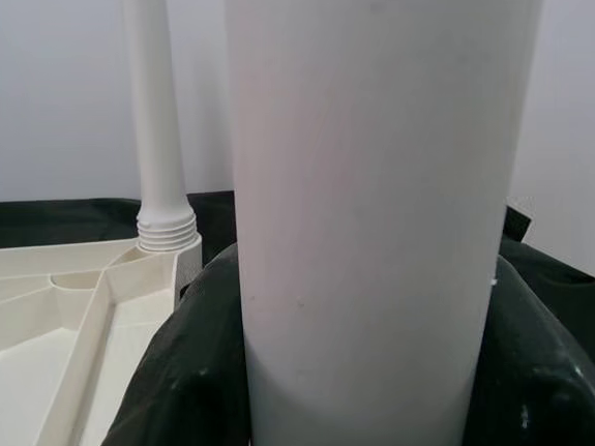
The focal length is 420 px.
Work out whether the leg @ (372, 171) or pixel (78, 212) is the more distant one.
Pixel (78, 212).

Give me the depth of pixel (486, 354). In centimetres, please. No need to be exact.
6 cm.

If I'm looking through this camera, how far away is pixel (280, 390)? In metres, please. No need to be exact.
0.06 m.

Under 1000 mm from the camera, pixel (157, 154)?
Yes.

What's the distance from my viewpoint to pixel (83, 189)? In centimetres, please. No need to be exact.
45 cm.

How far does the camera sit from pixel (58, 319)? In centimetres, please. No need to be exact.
34 cm.

